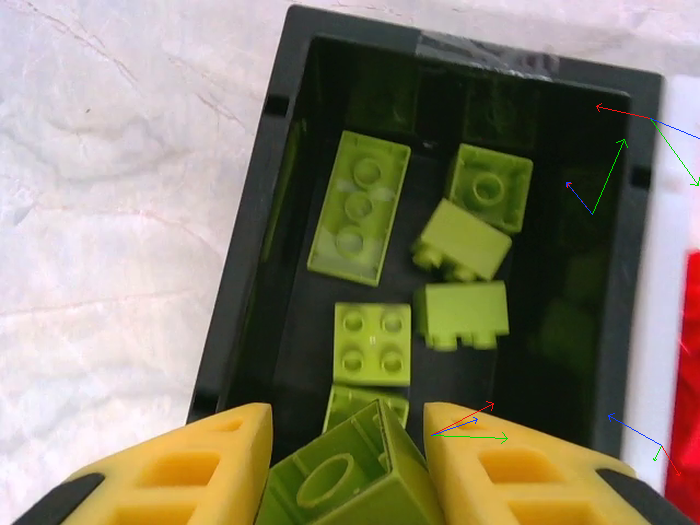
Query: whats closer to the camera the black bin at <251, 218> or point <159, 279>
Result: The black bin at <251, 218>.
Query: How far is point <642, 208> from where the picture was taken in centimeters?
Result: 13 cm.
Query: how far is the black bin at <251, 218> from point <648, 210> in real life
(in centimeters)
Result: 12 cm.
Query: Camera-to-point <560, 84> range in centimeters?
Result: 13 cm.
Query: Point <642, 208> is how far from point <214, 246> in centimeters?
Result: 17 cm.
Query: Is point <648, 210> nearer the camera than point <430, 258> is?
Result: Yes.
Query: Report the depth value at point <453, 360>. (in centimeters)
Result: 19 cm.
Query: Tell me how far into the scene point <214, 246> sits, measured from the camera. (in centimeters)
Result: 20 cm.
